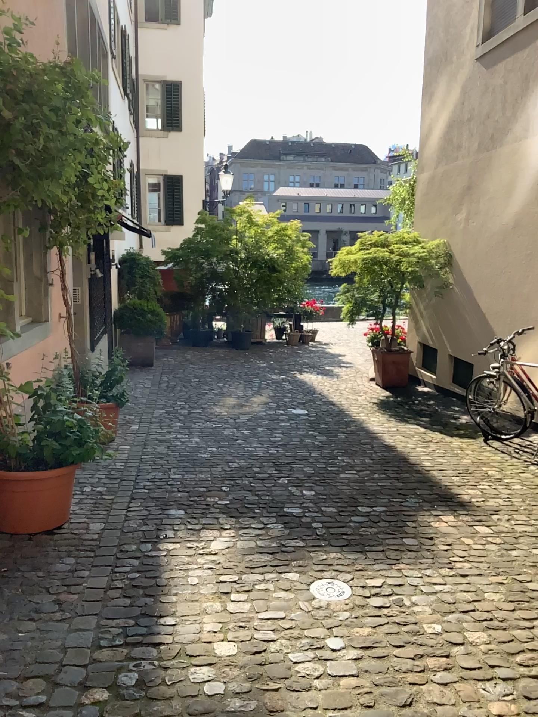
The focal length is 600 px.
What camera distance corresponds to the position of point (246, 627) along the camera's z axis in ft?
7.89

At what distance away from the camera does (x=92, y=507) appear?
3.68 metres

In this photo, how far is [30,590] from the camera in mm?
2668

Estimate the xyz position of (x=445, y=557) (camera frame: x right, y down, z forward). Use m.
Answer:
(0.91, 1.05, 3.13)

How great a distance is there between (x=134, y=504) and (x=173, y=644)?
155 centimetres

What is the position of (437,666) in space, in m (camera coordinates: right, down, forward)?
(0.62, 1.14, 2.21)

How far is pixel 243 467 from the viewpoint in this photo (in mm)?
4578

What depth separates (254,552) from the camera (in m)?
3.12

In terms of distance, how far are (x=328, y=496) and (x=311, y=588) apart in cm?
131

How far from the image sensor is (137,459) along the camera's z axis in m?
4.68

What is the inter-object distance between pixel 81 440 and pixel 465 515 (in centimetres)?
239

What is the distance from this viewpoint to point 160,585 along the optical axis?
2732mm

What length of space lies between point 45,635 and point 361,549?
1.62 metres

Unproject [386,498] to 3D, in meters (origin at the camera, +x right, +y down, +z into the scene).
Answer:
(0.78, 0.95, 4.03)

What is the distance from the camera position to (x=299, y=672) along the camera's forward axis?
2.14 m

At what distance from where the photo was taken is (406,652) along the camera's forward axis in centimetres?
229
